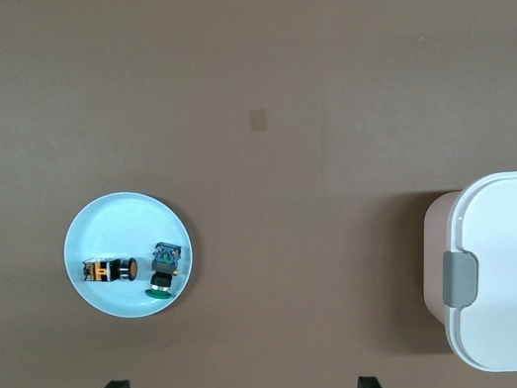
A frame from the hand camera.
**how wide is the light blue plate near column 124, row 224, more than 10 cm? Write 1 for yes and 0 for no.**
1

